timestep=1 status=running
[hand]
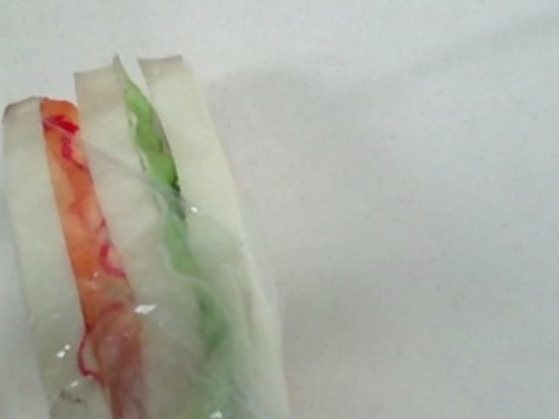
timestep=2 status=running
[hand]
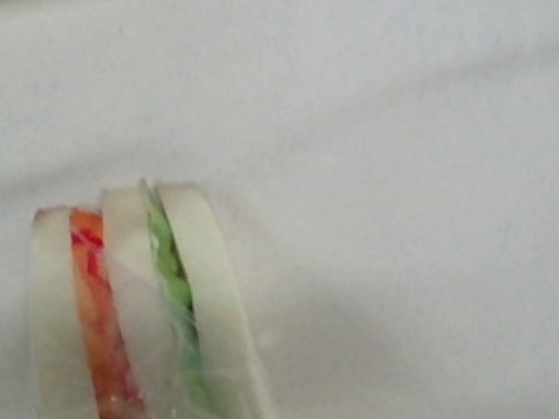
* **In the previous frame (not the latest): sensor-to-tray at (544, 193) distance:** 9.1 in
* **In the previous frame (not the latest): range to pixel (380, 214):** 9.0 in
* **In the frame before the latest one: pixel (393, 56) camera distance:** 8.9 in
